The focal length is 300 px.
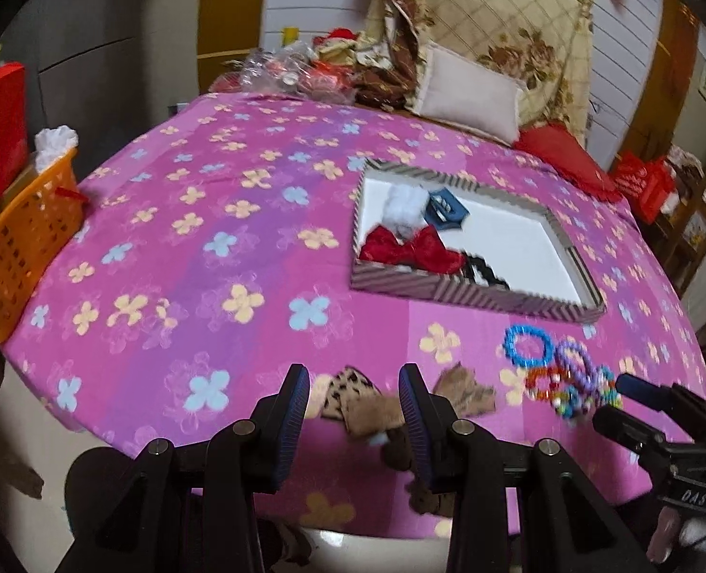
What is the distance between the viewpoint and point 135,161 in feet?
1.404

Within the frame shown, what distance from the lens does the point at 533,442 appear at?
0.196 m

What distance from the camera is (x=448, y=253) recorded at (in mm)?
294

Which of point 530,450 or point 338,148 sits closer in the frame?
point 530,450

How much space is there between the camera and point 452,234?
14.39 inches

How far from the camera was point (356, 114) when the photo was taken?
0.680m

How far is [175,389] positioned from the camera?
0.193 m

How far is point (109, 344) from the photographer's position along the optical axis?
0.202 metres

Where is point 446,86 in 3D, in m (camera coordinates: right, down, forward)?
(0.331, -0.724, 0.841)

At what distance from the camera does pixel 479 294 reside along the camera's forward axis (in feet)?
0.880

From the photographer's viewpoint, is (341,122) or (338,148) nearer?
(338,148)

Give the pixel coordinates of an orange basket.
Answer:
(16,247)

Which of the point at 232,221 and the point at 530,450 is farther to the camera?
the point at 232,221

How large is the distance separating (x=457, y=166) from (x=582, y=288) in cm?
32.7

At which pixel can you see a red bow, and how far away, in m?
(410,250), 0.298 m

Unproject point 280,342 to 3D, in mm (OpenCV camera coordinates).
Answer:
(-60, 46, 237)

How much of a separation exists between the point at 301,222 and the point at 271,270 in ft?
0.273

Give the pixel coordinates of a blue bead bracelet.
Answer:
(526, 345)

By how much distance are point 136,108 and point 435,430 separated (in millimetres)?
1856

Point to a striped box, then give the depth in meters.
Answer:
(469, 296), 0.272 meters

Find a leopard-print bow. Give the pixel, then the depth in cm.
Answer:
[354,394], 19.5 cm

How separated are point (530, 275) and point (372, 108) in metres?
0.817
